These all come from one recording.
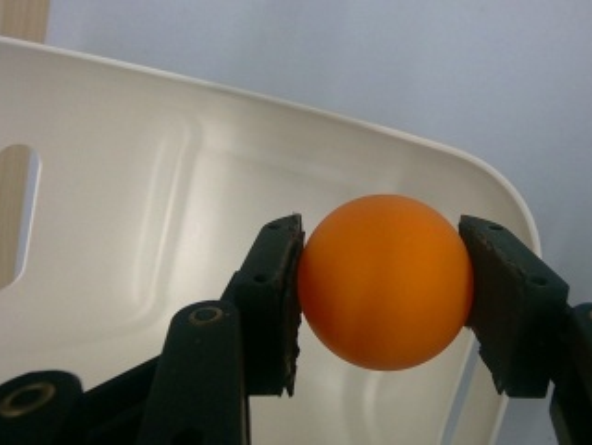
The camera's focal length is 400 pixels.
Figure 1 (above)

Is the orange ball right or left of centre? right
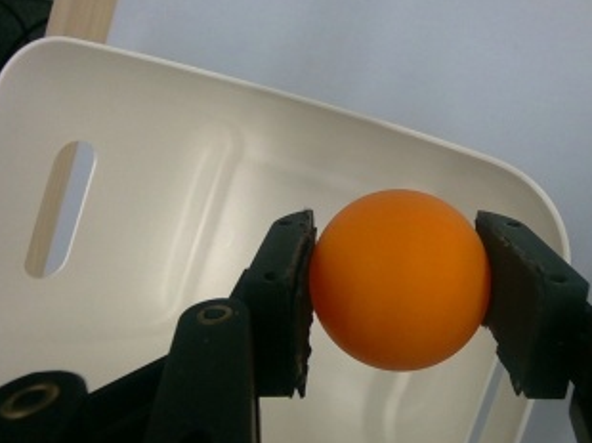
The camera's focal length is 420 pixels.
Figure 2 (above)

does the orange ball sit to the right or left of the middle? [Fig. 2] right
